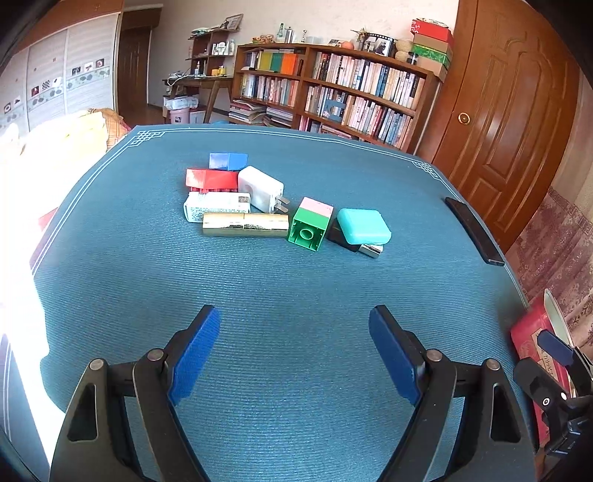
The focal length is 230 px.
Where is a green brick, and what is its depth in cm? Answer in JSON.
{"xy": [307, 226], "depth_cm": 21.0}
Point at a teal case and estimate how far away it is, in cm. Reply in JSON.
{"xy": [363, 226], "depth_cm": 20.9}
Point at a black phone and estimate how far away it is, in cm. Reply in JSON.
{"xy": [489, 251], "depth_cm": 27.8}
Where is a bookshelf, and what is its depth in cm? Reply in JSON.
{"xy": [307, 52], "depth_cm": 107.6}
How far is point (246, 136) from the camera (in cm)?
39.9
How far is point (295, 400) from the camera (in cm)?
12.8
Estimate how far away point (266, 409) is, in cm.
12.0
